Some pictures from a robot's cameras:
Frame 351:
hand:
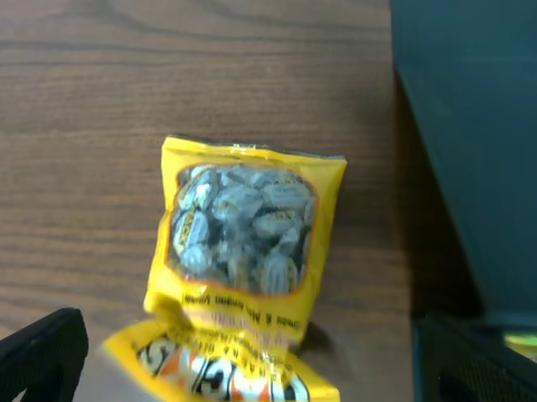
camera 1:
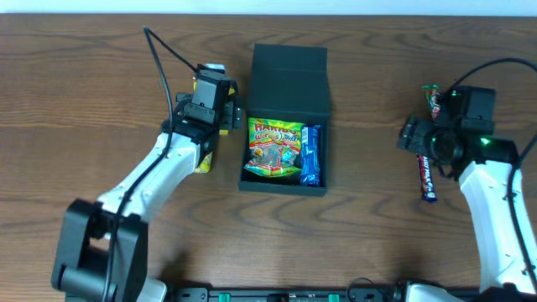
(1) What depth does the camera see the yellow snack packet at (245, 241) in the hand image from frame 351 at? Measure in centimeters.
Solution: 18.2 centimetres
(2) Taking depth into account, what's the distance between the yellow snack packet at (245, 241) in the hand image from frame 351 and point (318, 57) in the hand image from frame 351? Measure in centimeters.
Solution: 14.7 centimetres
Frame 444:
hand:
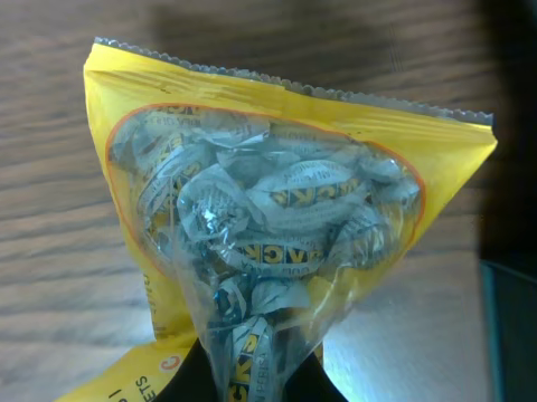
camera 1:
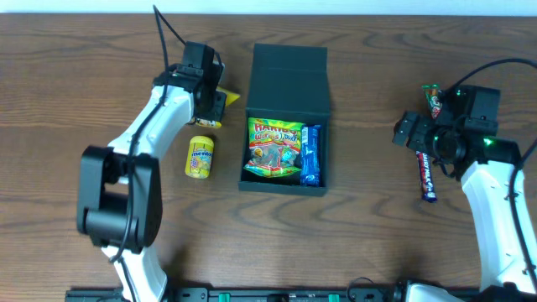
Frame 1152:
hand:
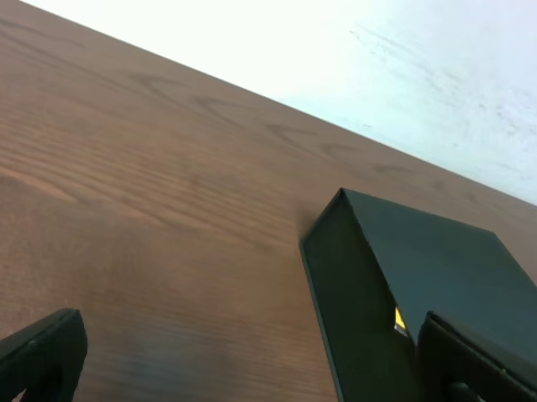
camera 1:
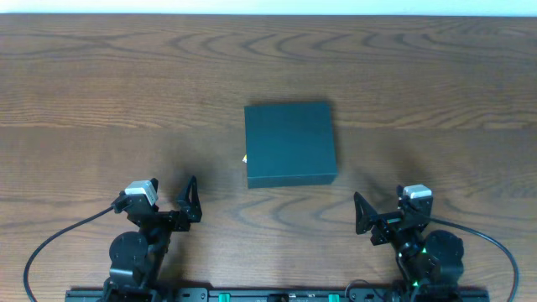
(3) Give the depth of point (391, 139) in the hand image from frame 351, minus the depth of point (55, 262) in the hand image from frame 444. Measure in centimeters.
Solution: 8.2 centimetres
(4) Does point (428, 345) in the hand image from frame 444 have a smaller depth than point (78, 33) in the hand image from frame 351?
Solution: Yes
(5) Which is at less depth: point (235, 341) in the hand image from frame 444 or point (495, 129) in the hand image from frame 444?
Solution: Point (235, 341) in the hand image from frame 444
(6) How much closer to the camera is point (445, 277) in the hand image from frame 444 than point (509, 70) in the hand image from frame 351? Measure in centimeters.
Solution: 7.8 centimetres
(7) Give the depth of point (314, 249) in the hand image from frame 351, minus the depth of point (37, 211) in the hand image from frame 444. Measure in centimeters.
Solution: 3.7 centimetres
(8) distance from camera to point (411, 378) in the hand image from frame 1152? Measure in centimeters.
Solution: 21.9 centimetres
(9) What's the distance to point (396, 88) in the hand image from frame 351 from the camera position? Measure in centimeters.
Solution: 24.2 centimetres
